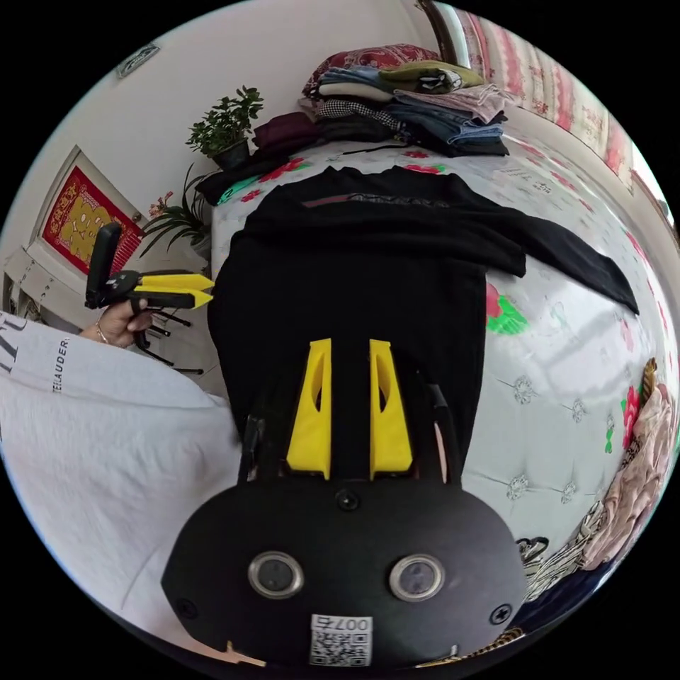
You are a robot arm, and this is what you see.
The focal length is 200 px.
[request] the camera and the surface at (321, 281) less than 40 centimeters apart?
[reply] yep
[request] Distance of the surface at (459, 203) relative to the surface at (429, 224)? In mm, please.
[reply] About 98 millimeters, straight-line.
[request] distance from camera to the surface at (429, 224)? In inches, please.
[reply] That's 10.9 inches.
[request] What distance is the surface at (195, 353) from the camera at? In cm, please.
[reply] About 141.0 centimeters.
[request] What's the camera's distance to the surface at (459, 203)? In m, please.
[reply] 0.276 meters.
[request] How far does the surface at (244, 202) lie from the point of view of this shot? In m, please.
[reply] About 0.497 meters.
